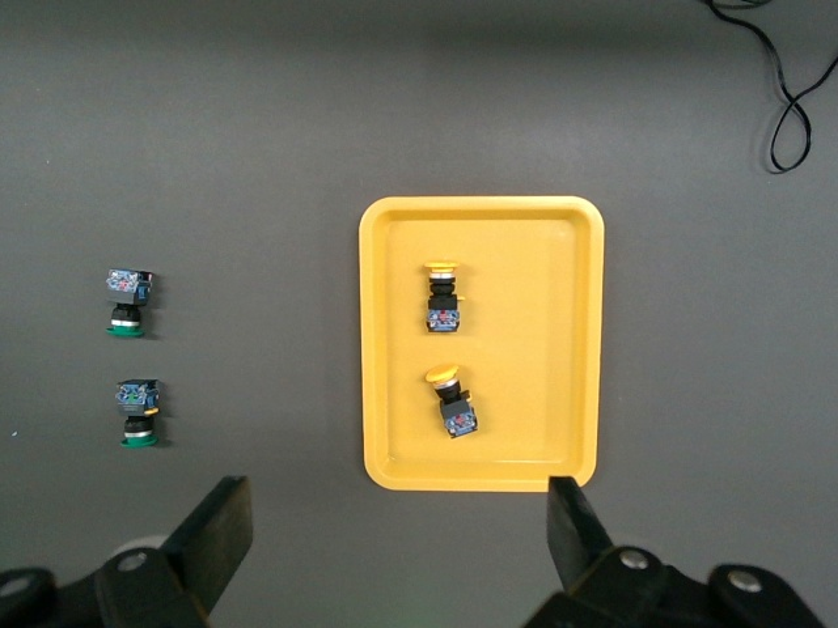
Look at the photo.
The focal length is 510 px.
1. Edge to edge, how wide is the yellow tray? [cm] Tell me briefly.
26.4 cm wide.
2. Looking at this photo, what's the depth of the yellow tray? [cm] Tell me briefly.
57.4 cm, roughly.
